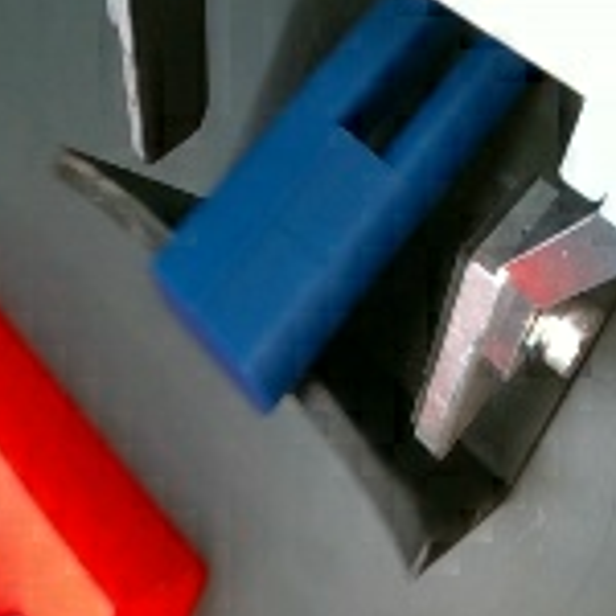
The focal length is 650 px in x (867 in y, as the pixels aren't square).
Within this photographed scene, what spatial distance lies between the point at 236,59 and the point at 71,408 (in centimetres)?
12.4

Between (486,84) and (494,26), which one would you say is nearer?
(494,26)

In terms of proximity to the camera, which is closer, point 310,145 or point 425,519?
point 425,519

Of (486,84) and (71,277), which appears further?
(71,277)

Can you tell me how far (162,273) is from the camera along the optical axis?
14.5 cm

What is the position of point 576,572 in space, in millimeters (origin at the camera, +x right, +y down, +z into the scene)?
(72, 53, 174)

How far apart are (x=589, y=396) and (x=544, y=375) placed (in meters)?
0.013

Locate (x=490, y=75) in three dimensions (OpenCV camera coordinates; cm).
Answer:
(4.4, -4.2, 16.3)

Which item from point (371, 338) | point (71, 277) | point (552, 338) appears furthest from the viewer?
point (71, 277)

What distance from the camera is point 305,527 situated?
0.211m

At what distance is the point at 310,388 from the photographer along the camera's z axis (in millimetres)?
149

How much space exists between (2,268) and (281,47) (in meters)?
0.160

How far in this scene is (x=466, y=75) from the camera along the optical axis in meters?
0.163

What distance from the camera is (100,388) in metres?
0.257

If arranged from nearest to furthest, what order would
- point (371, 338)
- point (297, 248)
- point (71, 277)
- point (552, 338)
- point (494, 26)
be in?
point (494, 26), point (297, 248), point (552, 338), point (371, 338), point (71, 277)

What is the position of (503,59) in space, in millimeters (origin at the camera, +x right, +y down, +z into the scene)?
(47, -45, 165)

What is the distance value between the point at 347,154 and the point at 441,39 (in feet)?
0.151

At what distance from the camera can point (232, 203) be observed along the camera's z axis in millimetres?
152

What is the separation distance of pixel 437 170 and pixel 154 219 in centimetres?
7.2

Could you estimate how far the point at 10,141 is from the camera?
291mm

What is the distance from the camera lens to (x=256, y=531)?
0.220 meters

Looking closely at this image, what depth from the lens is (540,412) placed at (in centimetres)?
17.3

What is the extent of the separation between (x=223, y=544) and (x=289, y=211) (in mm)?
113
